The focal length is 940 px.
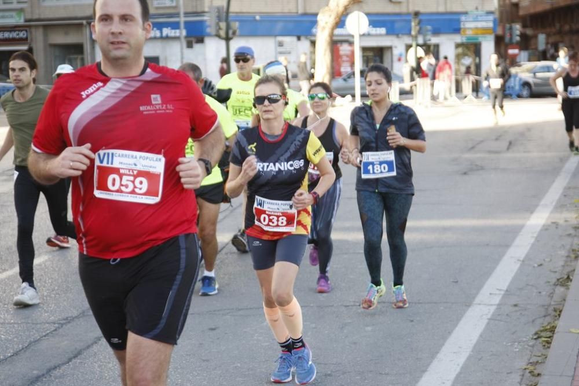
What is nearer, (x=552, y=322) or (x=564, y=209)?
(x=552, y=322)

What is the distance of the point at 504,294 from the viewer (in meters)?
7.52

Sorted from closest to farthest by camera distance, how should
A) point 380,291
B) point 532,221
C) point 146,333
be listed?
point 146,333 < point 380,291 < point 532,221

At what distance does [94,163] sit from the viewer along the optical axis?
3.68 metres

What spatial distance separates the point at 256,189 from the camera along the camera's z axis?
19.2 ft

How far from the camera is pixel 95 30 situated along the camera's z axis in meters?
3.67

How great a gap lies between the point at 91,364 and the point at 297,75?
40397 mm

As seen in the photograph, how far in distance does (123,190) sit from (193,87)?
0.56 m

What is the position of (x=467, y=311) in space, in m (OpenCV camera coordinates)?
(1.34, 0.89, 7.06)

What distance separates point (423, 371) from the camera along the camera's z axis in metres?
5.67

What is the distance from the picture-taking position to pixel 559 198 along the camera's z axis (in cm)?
1242

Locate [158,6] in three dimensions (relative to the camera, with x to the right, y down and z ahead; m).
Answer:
(-6.50, -9.31, 46.59)

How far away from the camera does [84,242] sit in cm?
379

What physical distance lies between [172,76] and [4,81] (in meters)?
32.2

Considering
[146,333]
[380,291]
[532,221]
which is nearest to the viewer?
[146,333]

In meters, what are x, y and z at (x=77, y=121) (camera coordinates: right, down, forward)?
(-0.84, -0.28, 3.69)

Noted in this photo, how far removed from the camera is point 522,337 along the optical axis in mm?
6316

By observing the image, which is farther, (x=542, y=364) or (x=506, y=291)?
(x=506, y=291)

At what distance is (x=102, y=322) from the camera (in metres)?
3.88

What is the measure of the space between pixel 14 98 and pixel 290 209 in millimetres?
3473

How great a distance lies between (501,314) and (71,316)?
3286mm

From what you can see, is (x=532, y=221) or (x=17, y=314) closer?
(x=17, y=314)

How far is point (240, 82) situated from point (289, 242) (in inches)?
182
